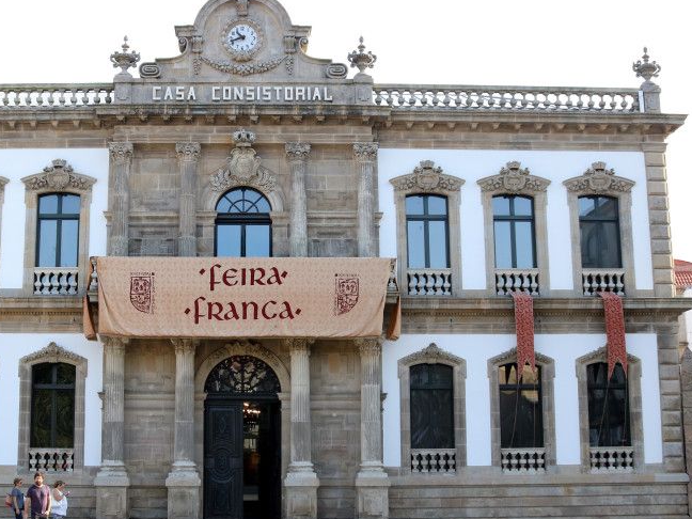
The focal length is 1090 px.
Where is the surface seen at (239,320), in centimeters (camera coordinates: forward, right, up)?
(2354, -230, -133)

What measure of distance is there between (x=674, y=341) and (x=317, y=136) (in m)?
9.44

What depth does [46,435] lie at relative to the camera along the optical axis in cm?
2408

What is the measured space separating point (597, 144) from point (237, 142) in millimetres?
8550

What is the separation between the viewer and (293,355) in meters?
23.9

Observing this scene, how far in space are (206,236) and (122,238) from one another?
1906 mm

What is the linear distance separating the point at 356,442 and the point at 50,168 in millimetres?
9321

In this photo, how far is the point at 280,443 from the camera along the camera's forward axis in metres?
24.3

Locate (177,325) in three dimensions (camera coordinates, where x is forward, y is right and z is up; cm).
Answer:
(2342, -363, -142)

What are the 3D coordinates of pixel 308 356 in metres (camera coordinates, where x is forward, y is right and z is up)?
(24.06, -0.84, -2.13)

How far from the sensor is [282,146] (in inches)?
988

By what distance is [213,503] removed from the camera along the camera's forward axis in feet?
78.4

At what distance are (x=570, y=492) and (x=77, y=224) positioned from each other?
12.6m

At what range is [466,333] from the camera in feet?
82.3

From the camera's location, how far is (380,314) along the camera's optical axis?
23.7 meters

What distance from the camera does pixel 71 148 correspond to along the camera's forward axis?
2488 centimetres

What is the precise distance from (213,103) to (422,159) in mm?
5047

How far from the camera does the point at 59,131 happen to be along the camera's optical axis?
24.9 m
